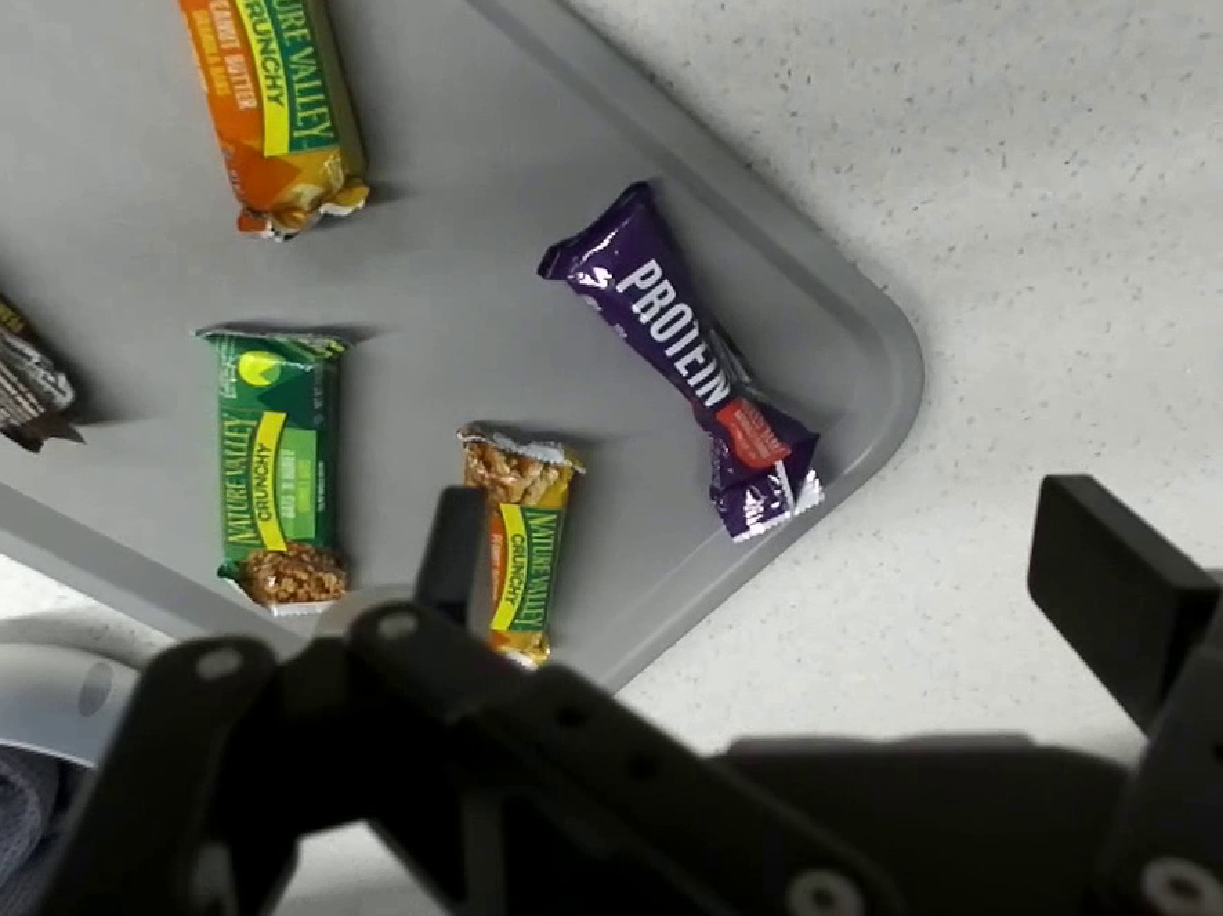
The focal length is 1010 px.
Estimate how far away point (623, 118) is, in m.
0.340
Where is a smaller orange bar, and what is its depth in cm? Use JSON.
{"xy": [525, 569], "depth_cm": 41.4}
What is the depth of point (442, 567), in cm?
13.1
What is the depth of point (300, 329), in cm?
37.9
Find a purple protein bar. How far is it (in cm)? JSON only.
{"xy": [679, 336], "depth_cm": 35.9}
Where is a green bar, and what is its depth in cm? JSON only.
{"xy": [278, 460], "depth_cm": 38.3}
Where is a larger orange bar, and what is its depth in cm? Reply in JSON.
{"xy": [268, 72], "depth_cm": 30.5}
